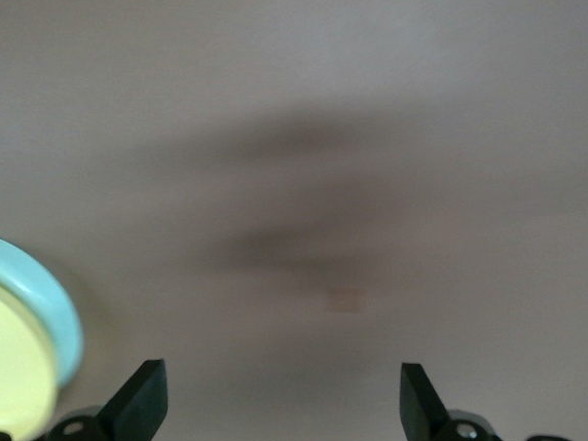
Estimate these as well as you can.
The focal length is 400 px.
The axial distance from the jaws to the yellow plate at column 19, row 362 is 166 millimetres.
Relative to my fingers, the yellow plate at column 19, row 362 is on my left.
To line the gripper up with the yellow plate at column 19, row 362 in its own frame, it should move 238 millimetres left and 76 millimetres down.
